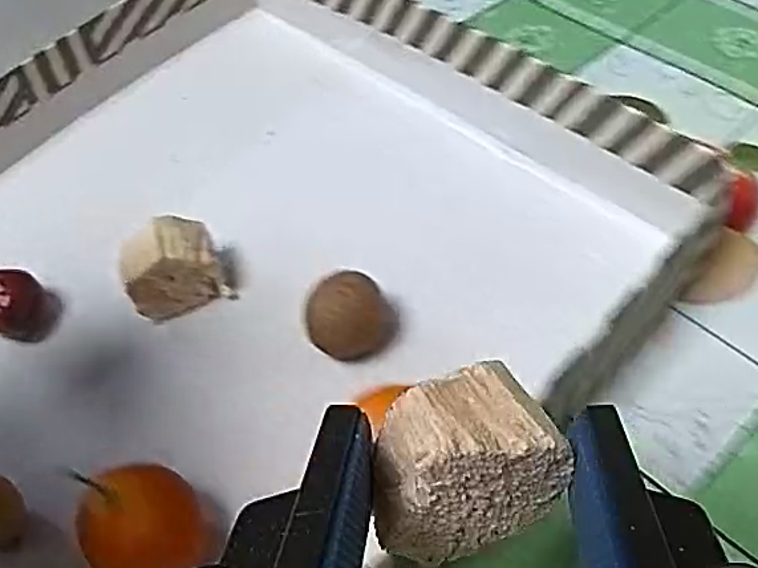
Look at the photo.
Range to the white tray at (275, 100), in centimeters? 29.7 cm
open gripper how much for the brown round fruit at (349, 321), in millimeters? 23 mm
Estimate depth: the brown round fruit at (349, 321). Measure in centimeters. 21.2 cm
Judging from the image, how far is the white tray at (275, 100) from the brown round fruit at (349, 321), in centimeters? 11.8 cm
